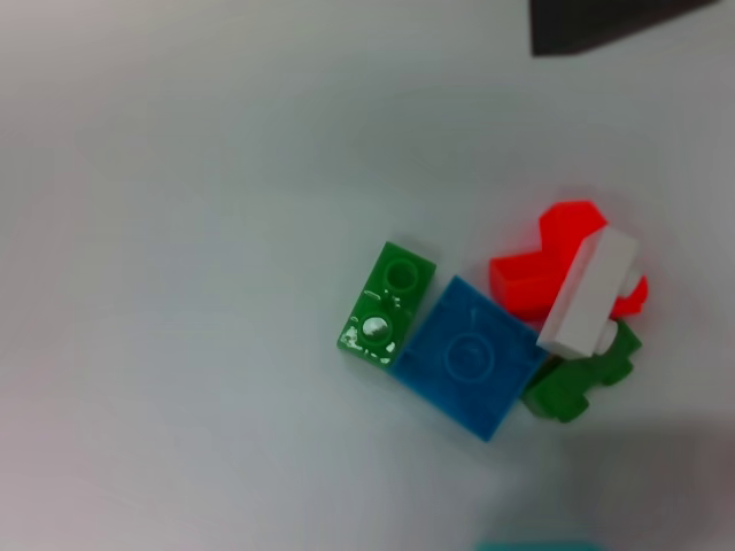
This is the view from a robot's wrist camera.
Check whether the distance from the camera to the surface at column 159, row 489 exceeds 0.1 m. Write 1 for yes and 0 for no.
1
What's the straight distance from the surface at column 180, row 526 over to the surface at column 298, row 290?
0.070 m.
Q: distance between the surface at column 683, row 378 and the surface at column 621, row 266?
0.046 m.
